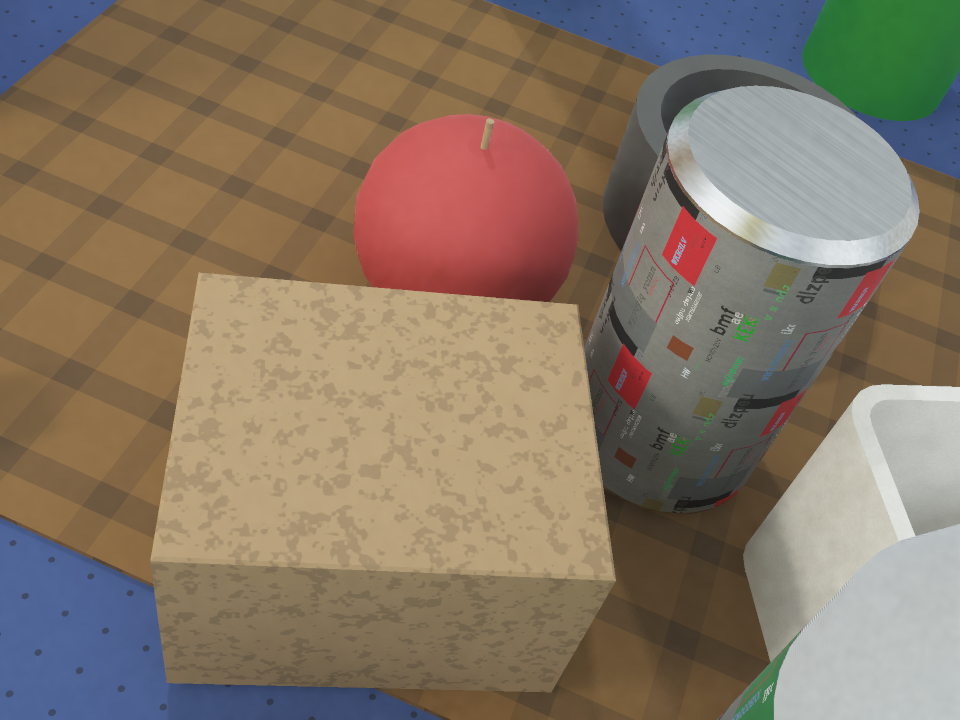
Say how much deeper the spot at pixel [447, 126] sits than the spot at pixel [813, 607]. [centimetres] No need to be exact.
5
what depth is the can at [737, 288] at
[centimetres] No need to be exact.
26
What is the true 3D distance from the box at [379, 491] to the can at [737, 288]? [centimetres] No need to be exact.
10
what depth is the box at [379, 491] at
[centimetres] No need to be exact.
25
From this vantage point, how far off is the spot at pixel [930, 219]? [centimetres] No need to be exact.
46
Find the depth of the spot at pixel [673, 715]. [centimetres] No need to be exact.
30
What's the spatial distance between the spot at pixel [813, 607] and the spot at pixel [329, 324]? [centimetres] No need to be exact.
15
